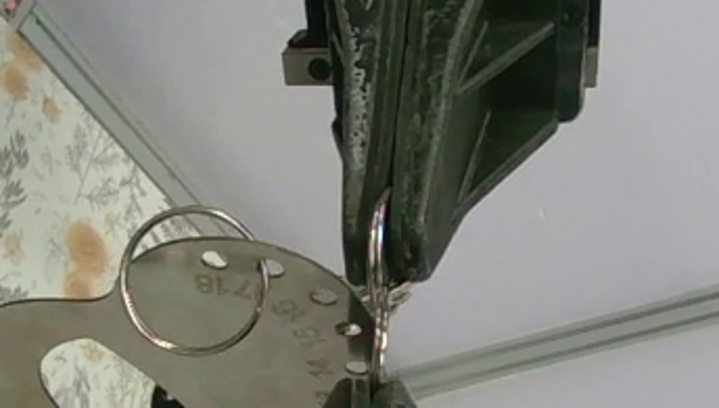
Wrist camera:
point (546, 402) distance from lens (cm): 102
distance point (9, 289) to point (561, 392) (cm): 63
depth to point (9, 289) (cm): 64
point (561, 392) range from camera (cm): 102
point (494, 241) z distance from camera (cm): 98
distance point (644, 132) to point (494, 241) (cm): 20
